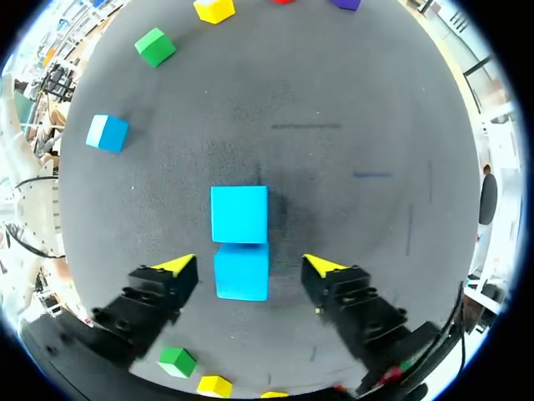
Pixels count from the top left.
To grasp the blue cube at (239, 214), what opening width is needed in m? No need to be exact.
0.03 m
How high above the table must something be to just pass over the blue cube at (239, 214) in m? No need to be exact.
0.03 m
